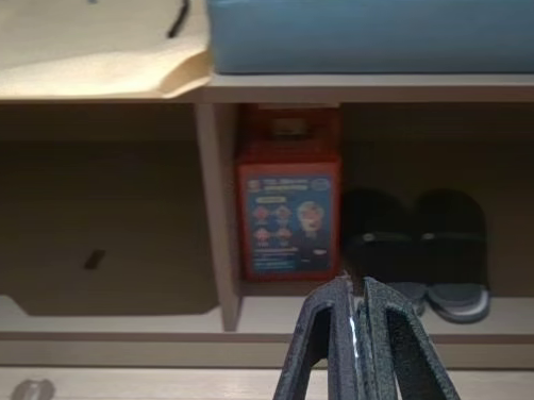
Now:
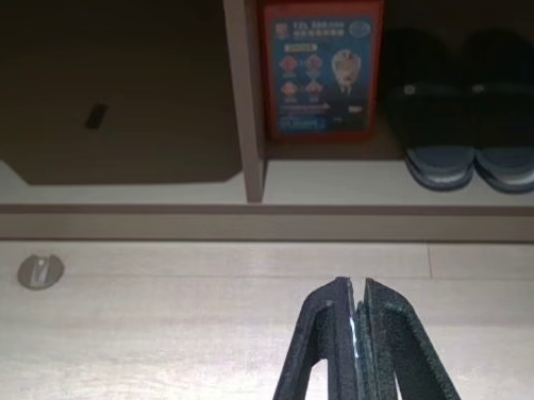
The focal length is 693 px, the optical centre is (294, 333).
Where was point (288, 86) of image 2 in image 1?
[261, 232]
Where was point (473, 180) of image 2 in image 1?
[426, 312]
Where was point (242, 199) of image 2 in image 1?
[219, 328]
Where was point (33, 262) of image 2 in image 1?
[27, 385]
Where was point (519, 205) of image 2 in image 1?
[467, 334]
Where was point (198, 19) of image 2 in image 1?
[188, 182]
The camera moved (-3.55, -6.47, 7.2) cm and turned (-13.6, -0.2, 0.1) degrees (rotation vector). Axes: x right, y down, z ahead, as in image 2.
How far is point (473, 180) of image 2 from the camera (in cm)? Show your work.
Match in image 1: (426, 312)
Lens distortion: small
Without the rotation = (426, 312) rotated by (13.6, 0.2, -0.1) degrees = (433, 143)
Parallax in x = 433 - 473 = -40 px
Pixels from centre = 433 - 294 = 139 px
Depth = (focal length * move right - pixels from centre * move ahead) / parallax = (693 * (-3.55) - 139 * 7.2) / (-40) = (-2460.15 - 1000.8) / (-40) = -3460.95 / (-40) = 86.5 cm
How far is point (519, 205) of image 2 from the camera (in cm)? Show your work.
Match in image 1: (467, 334)
Lens distortion: small
Without the rotation = (467, 334) rotated by (13.6, 0.2, -0.1) degrees = (474, 166)
Parallax in x = 474 - 519 = -45 px
Pixels from centre = 474 - 294 = 180 px
Depth = (focal length * move right - pixels from centre * move ahead) / parallax = (693 * (-3.55) - 180 * 7.2) / (-45) = (-2460.15 - 1296) / (-45) = -3756.15 / (-45) = 83.5 cm
